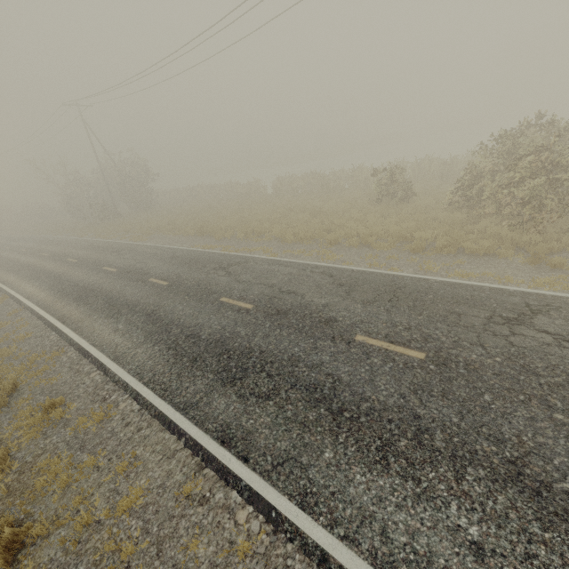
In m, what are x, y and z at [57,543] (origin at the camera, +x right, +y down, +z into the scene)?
(-3.41, 3.89, 4.27)

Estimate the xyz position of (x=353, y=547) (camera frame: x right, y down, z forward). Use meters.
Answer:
(0.84, 3.20, 3.47)

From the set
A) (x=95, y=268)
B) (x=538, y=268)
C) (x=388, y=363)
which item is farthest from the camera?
(x=95, y=268)

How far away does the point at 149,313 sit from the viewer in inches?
388

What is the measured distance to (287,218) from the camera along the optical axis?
61.7ft

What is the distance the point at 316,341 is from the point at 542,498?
4298mm

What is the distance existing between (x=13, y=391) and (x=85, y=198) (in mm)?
31115

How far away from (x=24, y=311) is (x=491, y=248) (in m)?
19.1

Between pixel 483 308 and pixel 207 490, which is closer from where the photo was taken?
pixel 207 490

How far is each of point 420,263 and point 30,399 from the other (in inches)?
480

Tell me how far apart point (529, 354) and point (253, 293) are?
23.5 feet

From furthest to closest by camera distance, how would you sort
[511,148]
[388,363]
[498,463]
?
[511,148] > [388,363] > [498,463]

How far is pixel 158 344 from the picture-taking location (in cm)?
809

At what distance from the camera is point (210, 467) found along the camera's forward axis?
15.8 ft

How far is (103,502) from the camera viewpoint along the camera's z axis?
4676mm

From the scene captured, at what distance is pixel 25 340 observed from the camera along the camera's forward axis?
1035 cm

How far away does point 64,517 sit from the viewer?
4.58 m

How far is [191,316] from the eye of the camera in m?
9.05

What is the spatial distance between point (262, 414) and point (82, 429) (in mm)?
4090

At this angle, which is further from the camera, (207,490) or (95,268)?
(95,268)

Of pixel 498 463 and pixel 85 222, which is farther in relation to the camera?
pixel 85 222

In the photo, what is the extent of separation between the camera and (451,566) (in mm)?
3146
